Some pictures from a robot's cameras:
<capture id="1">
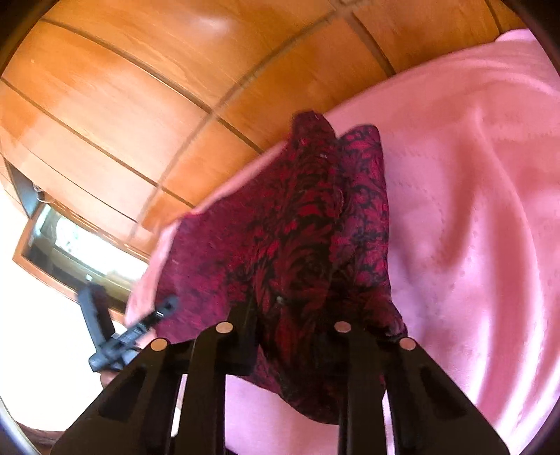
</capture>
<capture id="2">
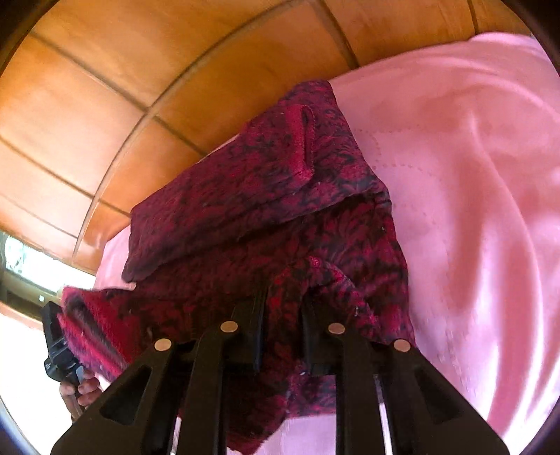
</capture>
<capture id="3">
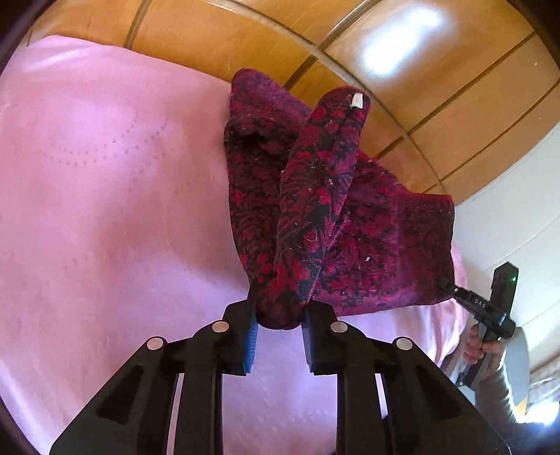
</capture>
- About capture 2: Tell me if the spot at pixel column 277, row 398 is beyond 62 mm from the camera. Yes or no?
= yes
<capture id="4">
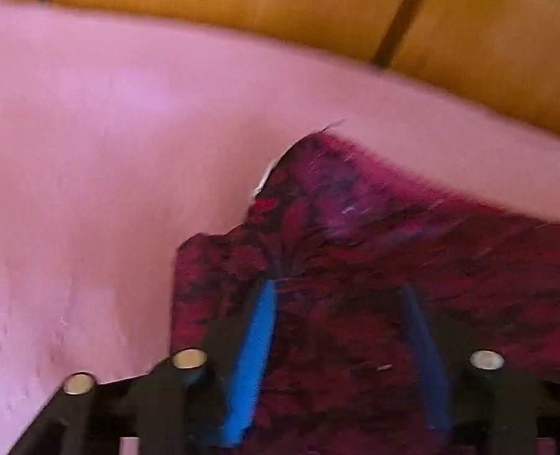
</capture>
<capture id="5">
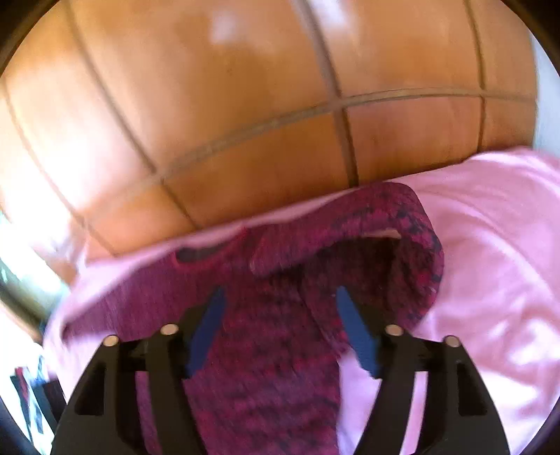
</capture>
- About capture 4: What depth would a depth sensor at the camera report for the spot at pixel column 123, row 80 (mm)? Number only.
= 244
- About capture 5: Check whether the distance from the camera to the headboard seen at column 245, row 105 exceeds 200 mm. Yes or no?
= yes
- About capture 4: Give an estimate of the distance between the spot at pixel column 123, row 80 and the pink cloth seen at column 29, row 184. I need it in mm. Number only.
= 105
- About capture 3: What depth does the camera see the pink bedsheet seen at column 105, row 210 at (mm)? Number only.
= 114
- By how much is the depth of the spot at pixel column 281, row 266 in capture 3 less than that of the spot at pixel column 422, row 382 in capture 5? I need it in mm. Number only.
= 42
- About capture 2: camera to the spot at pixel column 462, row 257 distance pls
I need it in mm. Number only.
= 104
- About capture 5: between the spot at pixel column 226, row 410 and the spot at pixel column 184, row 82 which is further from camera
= spot at pixel column 184, row 82
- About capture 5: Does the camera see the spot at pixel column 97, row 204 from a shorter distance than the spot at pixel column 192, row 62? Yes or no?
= no
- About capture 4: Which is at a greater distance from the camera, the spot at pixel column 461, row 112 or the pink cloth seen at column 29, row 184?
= spot at pixel column 461, row 112
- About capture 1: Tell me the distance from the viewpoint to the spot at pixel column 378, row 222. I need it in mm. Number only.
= 135
